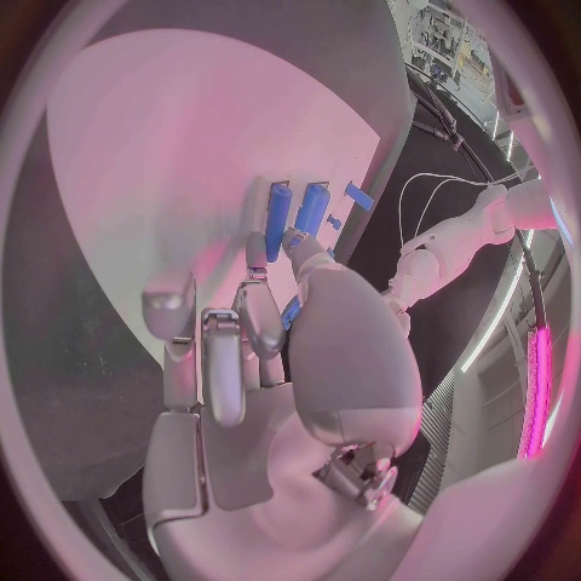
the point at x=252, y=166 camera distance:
4 inches
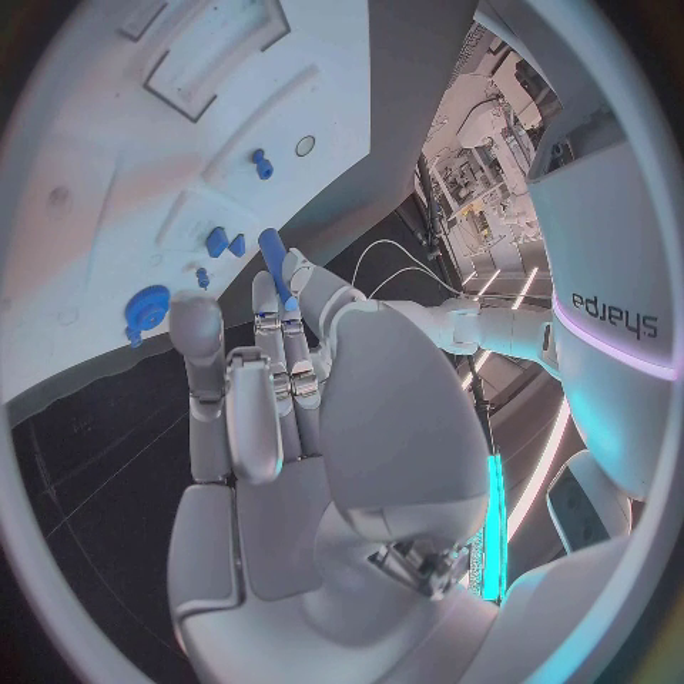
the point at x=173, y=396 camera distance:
24 inches
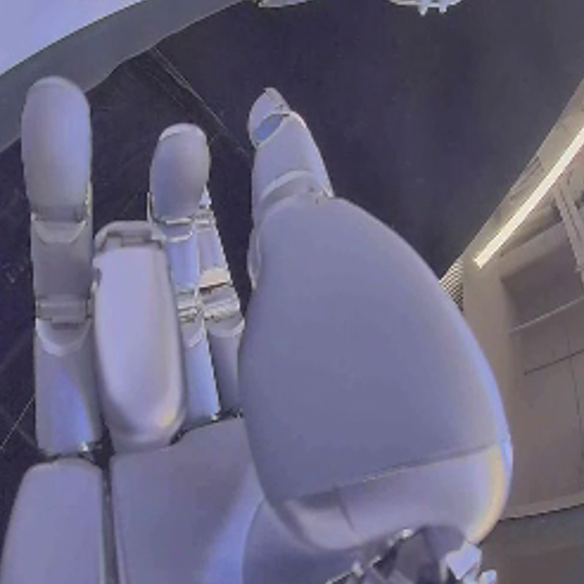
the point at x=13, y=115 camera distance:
7 inches
